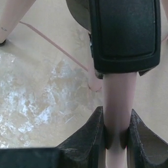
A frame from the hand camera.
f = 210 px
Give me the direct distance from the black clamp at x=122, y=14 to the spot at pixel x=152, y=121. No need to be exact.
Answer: Around 29 centimeters
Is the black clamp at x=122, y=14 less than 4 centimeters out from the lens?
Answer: No
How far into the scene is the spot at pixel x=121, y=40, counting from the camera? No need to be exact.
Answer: Around 8 centimeters
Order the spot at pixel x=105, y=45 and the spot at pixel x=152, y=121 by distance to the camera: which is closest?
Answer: The spot at pixel x=105, y=45
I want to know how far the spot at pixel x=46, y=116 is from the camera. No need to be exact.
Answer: Around 34 centimeters
